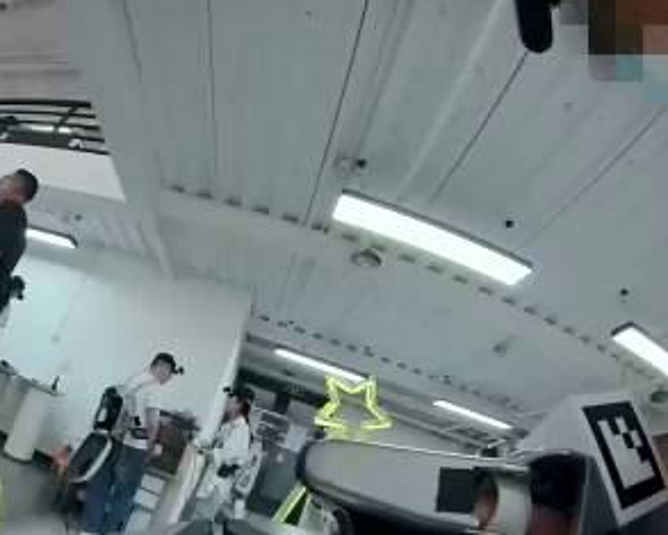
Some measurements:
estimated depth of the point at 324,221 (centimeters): 265.0
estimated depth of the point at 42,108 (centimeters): 311.0
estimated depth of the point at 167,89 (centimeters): 186.0
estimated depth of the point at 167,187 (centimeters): 256.7
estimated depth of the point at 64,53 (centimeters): 472.7
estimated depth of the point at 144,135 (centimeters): 207.9
